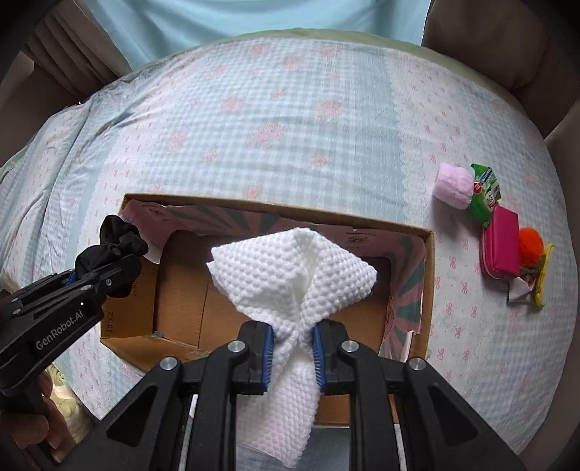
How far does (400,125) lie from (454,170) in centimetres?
11.8

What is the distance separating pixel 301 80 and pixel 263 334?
39.9 cm

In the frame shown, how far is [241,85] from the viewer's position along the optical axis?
1.076ft

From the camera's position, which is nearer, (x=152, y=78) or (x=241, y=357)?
(x=241, y=357)

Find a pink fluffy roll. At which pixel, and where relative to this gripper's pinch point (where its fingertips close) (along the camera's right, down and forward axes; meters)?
[453,185], offset (0.186, -0.106, 0.069)

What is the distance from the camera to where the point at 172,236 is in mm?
270

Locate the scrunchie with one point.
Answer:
(112, 241)

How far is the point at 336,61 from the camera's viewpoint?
31.6cm

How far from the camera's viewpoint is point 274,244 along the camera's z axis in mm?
107

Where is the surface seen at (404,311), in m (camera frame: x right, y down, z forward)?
(0.104, 0.061, 0.179)

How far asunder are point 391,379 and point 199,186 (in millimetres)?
308

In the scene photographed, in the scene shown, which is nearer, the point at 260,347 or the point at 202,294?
the point at 260,347

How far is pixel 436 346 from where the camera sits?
0.678 ft

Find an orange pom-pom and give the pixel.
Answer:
(531, 241)

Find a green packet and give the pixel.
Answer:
[485, 192]

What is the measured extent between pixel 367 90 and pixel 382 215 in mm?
233

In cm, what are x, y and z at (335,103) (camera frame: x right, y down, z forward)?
(7.0, -22.3, 29.2)

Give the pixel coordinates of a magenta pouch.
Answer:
(502,246)

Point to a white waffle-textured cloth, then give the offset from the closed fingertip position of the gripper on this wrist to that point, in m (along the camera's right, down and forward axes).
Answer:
[290,275], offset (-0.001, -0.023, -0.028)

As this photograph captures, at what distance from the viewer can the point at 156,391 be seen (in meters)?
0.05

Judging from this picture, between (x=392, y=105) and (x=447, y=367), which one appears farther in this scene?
(x=392, y=105)

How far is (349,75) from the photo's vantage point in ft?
1.00

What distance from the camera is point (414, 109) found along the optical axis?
0.28 meters
